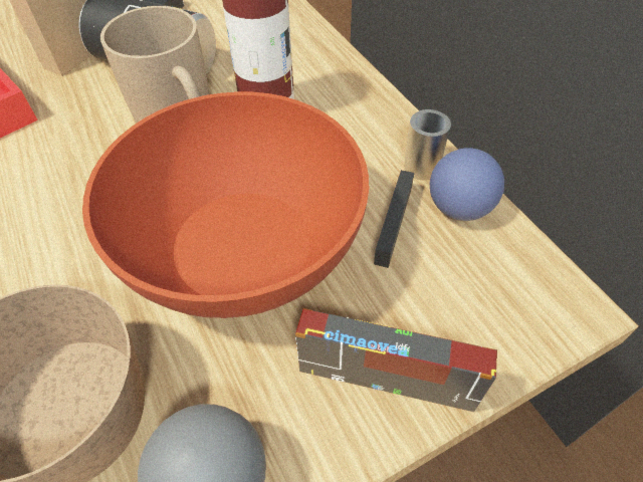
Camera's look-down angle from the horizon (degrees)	53
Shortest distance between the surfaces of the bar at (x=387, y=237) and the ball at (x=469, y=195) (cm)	1.5
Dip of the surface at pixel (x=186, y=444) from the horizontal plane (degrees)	9
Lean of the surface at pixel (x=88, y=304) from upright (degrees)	7
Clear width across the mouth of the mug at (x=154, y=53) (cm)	7.2
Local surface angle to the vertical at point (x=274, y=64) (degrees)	0
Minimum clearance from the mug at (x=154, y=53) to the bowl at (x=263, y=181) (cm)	1.4
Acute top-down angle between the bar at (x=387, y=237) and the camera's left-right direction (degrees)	72
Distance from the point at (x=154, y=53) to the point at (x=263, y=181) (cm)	16.9
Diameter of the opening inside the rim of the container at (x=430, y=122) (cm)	2.5
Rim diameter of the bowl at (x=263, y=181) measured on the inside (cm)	18.1
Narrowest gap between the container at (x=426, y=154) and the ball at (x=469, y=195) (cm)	1.0
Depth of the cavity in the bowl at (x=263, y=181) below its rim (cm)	7.1
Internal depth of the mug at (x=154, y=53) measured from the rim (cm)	8.7
